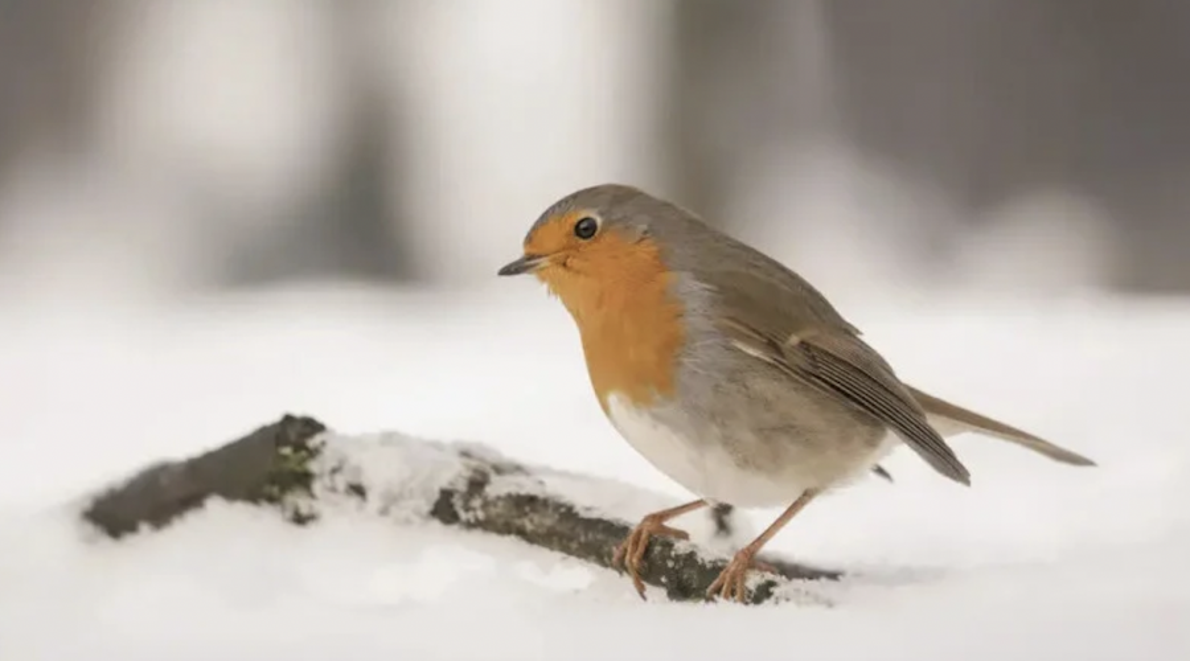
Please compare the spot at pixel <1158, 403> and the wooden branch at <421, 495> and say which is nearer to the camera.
the wooden branch at <421, 495>
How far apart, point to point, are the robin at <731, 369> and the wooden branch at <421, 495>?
approximately 7.5 cm
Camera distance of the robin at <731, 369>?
approximately 36.4 cm
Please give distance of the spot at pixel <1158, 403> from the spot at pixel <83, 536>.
approximately 25.9 cm
